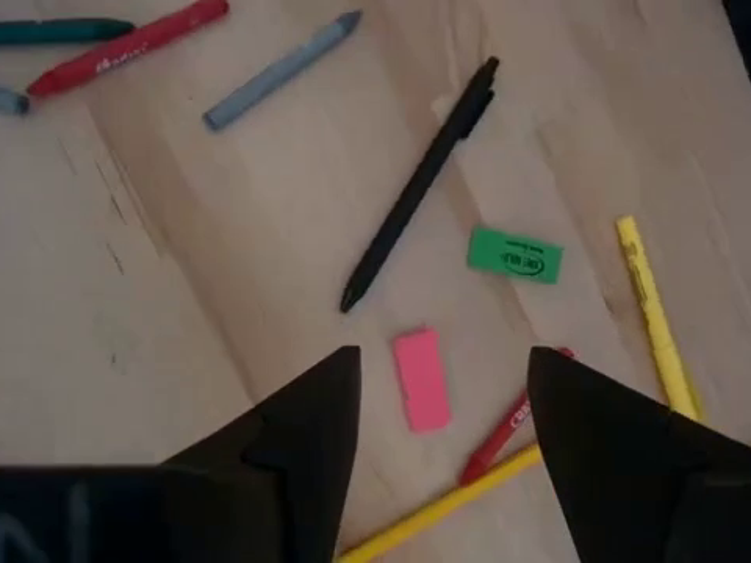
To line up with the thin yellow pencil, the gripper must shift right.
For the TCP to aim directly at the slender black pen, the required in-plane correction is 0.2 inches left and 0.8 inches up.
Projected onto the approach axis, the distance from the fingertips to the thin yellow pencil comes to 6.3 inches.
